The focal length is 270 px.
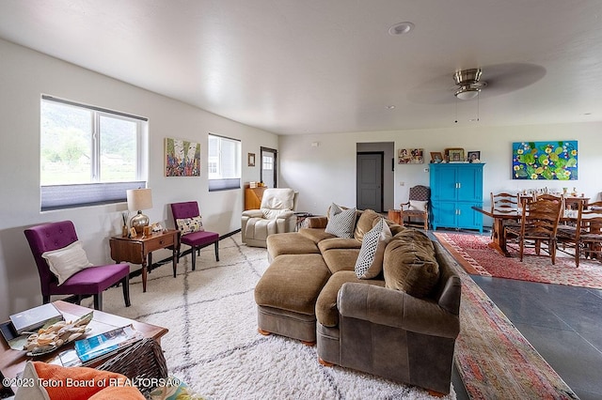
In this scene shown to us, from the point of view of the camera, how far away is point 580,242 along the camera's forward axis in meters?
3.97

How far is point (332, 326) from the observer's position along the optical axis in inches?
72.1

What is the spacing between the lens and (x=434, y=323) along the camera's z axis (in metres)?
1.57

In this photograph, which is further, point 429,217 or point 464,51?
point 429,217

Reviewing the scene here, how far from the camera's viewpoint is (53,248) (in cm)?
238

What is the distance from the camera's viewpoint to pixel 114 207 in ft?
10.9

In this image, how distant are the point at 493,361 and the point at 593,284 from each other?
2.53 meters

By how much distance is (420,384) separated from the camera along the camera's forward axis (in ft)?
5.38

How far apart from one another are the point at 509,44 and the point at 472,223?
4819 mm

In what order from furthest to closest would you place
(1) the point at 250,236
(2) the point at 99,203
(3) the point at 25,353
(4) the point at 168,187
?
(1) the point at 250,236 → (4) the point at 168,187 → (2) the point at 99,203 → (3) the point at 25,353

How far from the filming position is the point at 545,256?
4270mm

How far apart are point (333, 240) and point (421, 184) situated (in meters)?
4.68

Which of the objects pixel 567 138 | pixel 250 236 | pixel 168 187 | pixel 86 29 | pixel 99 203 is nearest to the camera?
pixel 86 29

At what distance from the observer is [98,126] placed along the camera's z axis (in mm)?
3195

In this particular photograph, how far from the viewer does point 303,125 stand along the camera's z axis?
21.2ft

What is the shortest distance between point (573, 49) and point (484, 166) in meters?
4.41

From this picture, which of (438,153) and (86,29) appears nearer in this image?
(86,29)

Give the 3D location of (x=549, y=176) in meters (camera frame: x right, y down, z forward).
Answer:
(5.64, -0.54, 6.05)

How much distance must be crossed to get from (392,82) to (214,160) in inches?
142

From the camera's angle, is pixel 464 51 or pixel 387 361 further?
pixel 464 51

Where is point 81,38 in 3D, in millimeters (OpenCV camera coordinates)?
(-1897, -1393, 2307)

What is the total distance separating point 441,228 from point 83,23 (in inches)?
285

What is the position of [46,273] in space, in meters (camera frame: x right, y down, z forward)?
(-2.15, 0.62, 2.26)
